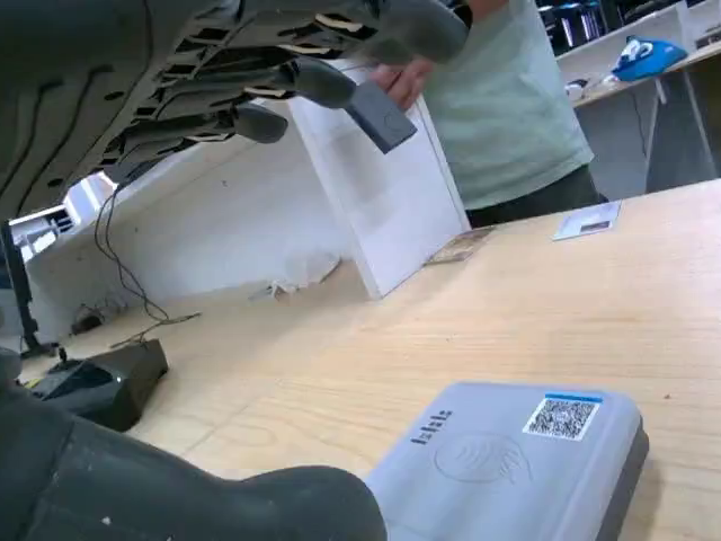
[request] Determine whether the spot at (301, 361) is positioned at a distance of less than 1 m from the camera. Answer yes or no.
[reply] Yes
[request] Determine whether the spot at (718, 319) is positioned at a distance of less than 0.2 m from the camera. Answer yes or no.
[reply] No
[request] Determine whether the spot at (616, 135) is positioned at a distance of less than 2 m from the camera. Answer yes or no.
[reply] No
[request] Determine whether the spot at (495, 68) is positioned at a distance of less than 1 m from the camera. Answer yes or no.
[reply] Yes
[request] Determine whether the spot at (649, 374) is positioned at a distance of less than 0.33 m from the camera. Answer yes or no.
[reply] Yes
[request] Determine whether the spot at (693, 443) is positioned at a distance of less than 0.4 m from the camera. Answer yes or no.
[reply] Yes
